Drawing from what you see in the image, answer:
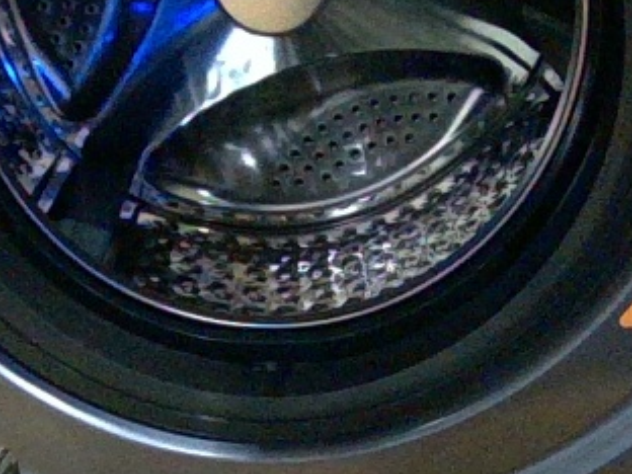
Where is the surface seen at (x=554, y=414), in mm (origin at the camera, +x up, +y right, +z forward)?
(-99, 132, 450)

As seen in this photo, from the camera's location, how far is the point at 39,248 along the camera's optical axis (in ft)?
1.507

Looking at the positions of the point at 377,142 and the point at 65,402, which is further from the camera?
the point at 377,142

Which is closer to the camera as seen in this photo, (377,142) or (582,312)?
(582,312)

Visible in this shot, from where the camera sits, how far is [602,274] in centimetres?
41.8

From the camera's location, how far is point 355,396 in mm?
468

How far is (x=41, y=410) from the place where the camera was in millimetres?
441

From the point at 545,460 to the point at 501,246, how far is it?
0.128 metres

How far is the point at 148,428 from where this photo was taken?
1.509 ft

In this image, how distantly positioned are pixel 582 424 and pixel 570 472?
0.033 metres

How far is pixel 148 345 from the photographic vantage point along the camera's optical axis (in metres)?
0.483

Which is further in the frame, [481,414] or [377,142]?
[377,142]

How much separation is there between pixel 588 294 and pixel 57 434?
0.989 feet

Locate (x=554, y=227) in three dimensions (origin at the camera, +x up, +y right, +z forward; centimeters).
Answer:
(0.4, 12.3, 43.1)

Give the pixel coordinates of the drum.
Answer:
(308,140)

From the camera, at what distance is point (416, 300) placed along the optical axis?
1.616 feet

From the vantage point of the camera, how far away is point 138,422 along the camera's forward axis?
46.2cm

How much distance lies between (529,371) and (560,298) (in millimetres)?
43
